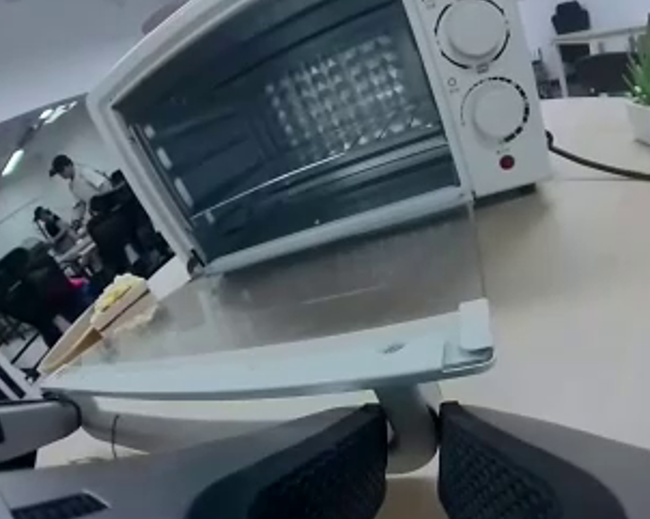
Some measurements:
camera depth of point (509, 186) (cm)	23.9
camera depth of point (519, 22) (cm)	16.9
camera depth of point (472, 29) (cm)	17.8
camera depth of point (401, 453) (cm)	10.6
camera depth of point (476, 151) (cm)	23.3
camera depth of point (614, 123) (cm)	29.5
